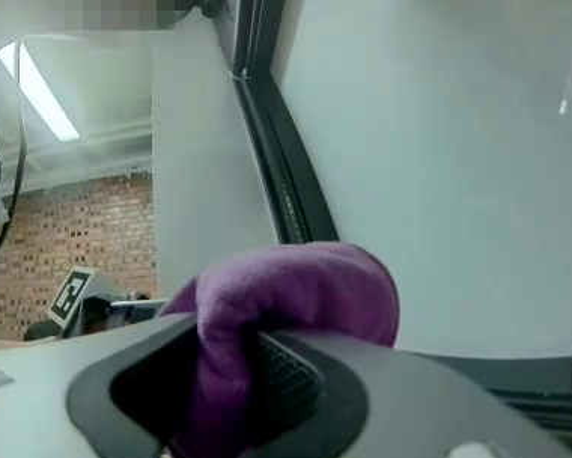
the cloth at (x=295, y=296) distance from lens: 9.7 centimeters
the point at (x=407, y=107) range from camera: 27.2 centimeters
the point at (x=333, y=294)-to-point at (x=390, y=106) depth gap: 19.0 centimeters
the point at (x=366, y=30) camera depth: 27.3 centimeters
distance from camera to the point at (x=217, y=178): 53.0 centimeters
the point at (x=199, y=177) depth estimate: 51.9 centimeters
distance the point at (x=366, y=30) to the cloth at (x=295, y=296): 38.4 centimeters
